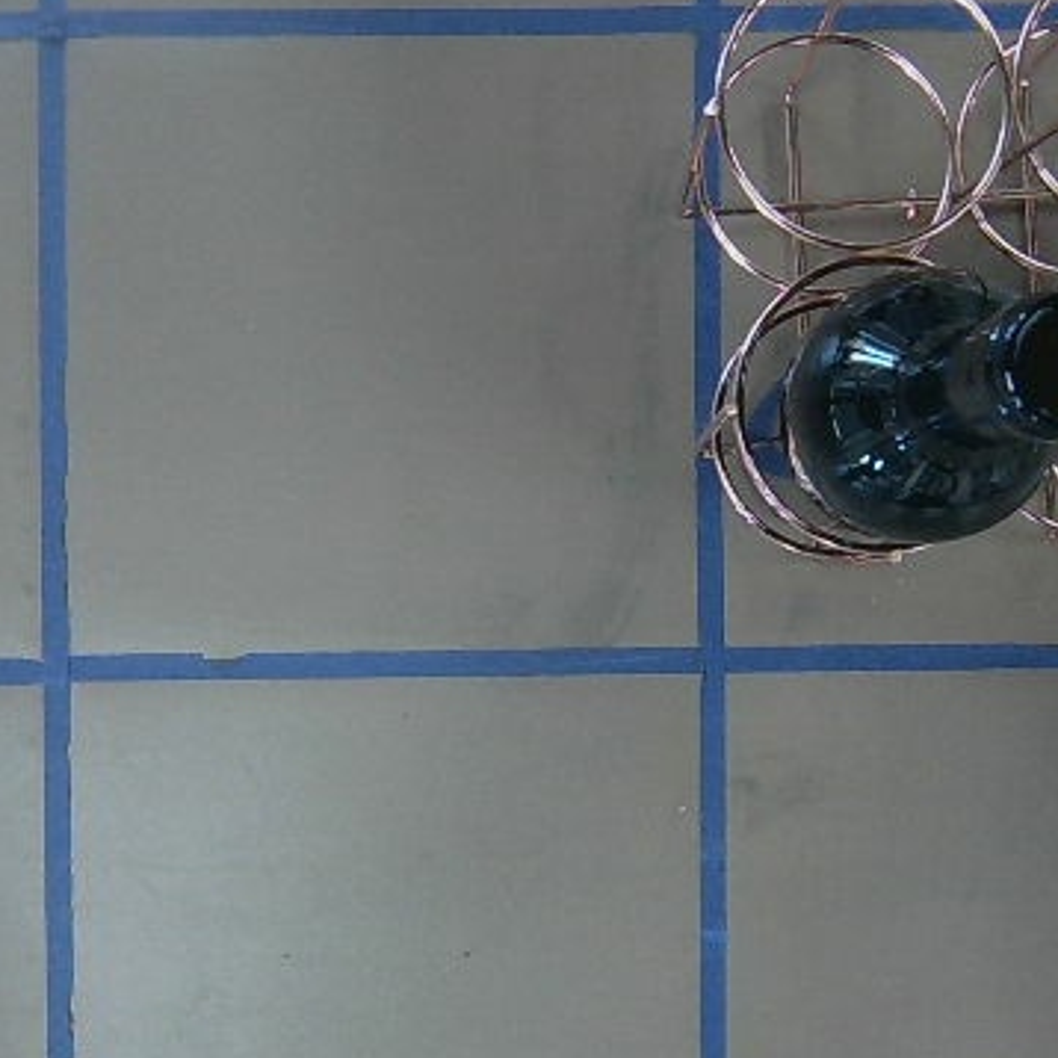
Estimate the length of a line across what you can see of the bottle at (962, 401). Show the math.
Actual span ≈ 6.7 cm
Opposite edges: (850, 296), (1042, 476)
Span in the image = √((1042 − 850)² + (476 − 296)²) = 263 px
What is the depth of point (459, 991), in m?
0.515
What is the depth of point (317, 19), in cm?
50.6
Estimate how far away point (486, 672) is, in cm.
51.2
